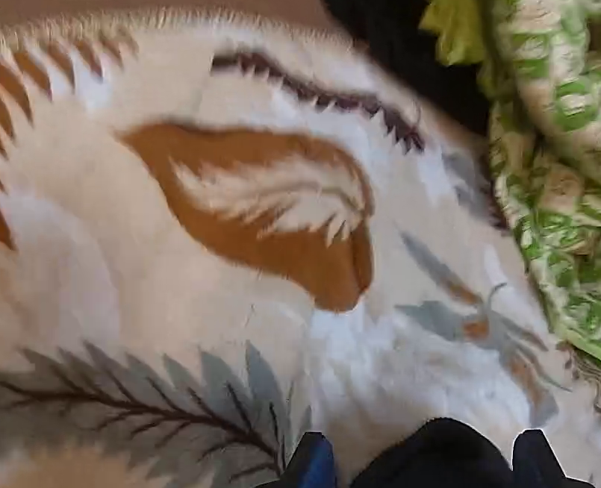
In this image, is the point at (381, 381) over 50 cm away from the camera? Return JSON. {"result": false}
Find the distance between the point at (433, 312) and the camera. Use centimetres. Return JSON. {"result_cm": 29.9}
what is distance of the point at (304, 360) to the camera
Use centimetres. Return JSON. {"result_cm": 21.5}
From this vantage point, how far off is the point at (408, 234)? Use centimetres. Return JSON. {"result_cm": 34.3}
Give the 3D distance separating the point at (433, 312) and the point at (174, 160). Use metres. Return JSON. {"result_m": 0.191}
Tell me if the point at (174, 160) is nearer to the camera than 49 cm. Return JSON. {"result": true}
